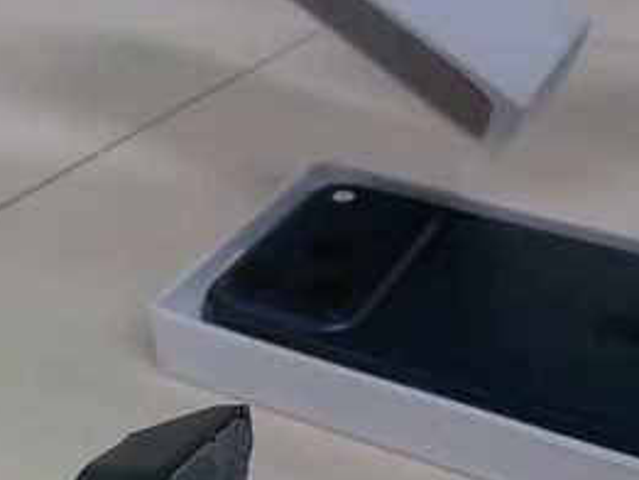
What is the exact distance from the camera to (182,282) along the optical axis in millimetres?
257

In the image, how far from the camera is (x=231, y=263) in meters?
0.266

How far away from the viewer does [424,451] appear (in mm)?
223

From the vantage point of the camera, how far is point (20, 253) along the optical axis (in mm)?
311

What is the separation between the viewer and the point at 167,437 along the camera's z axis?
0.087 m

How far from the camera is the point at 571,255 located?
0.263m

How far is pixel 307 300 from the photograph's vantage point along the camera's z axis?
0.813 feet

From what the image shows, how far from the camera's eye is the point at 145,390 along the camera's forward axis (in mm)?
254

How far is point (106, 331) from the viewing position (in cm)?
27.6
